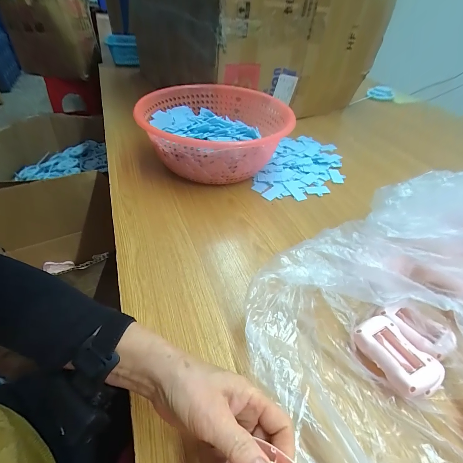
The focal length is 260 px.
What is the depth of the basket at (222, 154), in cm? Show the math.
Edge pixels: (133, 117), (295, 117)
Actual size ~ 36.7 cm
Size in pixels = 295 - 133 = 162 px
Depth = focal length * actual size / size in pixels = 260 * 36.7 / 162 = 58.9 cm
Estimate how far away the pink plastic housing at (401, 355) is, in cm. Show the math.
Edge pixels: (357, 326), (434, 392)
Actual size ~ 11.9 cm
Size in pixels = sqrt((434 - 357)**2 + (392 - 326)**2) = 101 px
Depth = focal length * actual size / size in pixels = 260 * 11.9 / 101 = 30.6 cm
